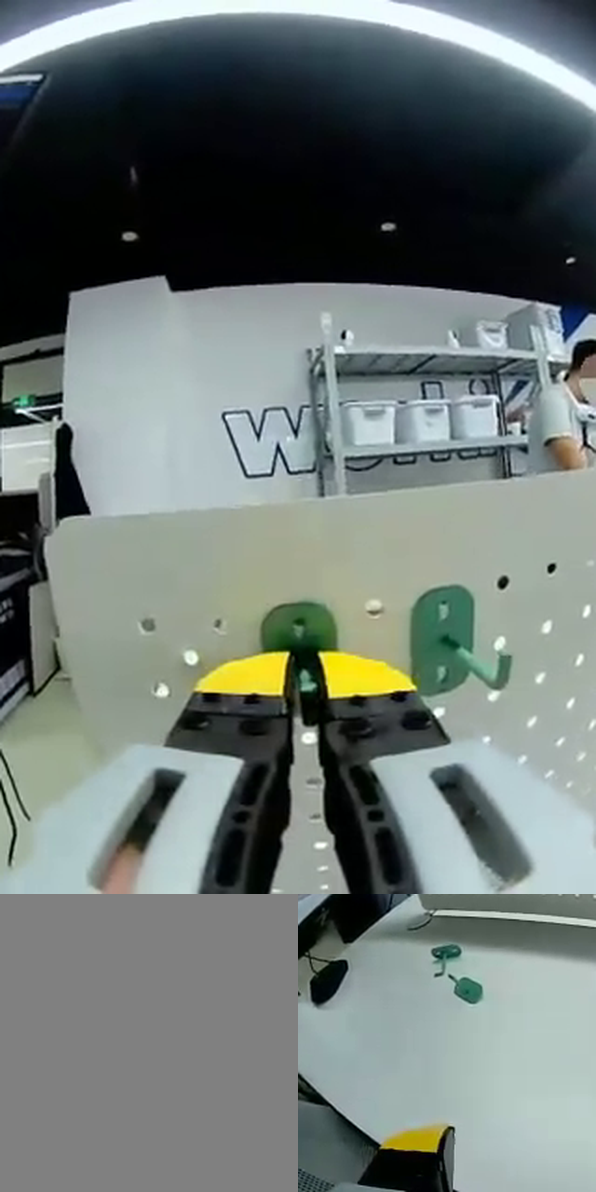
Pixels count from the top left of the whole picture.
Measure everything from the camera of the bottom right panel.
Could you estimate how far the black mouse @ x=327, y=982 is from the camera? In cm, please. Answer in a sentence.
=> The black mouse @ x=327, y=982 appears at a camera distance of 46.1cm.
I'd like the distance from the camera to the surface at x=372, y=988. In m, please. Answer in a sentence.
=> The distance from the camera to the surface at x=372, y=988 is 0.426m.
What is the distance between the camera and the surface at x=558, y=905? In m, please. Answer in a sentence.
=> The camera sees the surface at x=558, y=905 at a depth of 0.346m.
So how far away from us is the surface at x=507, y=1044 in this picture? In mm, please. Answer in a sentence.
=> The estimated depth of the surface at x=507, y=1044 from the camera is 269mm.
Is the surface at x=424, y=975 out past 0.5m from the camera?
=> No
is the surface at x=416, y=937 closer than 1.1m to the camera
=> Yes
